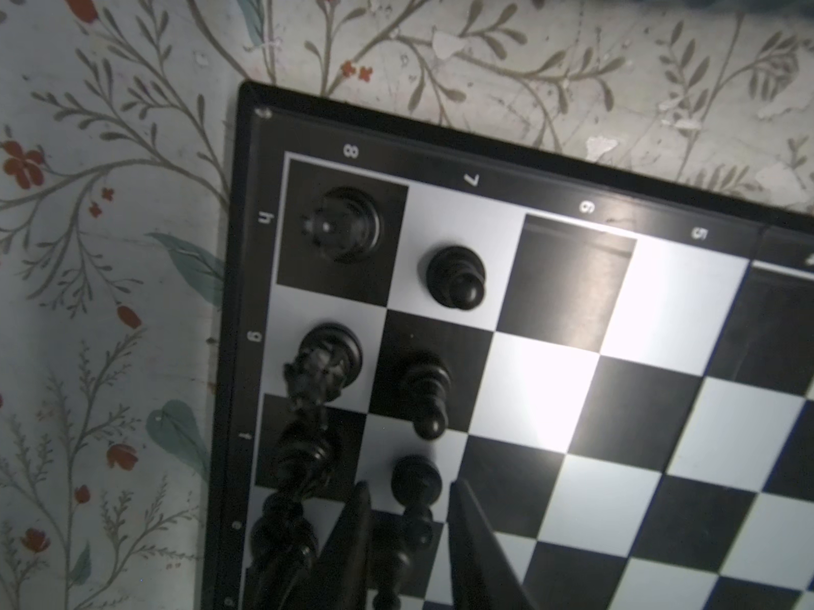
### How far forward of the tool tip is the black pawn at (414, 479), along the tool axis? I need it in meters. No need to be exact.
Approx. 0.01 m.

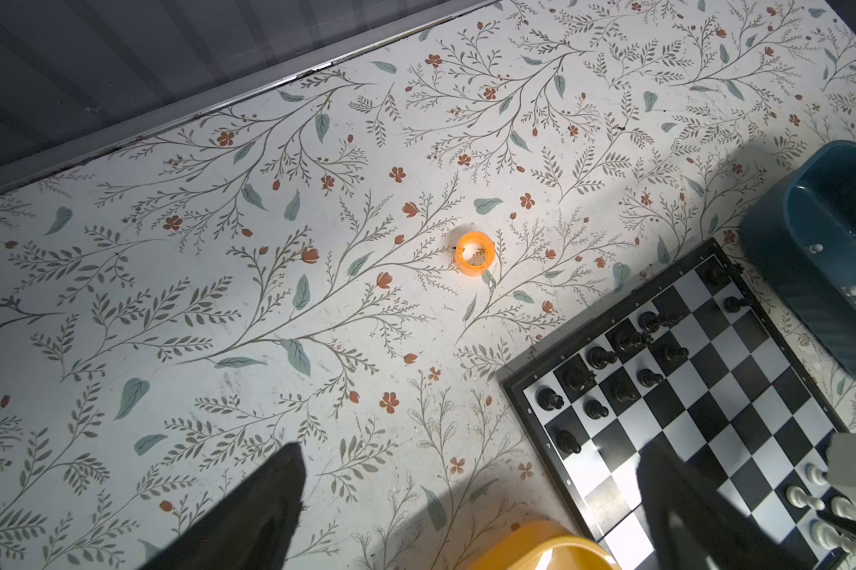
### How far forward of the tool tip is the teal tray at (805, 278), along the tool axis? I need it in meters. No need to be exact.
Approx. 0.23 m.

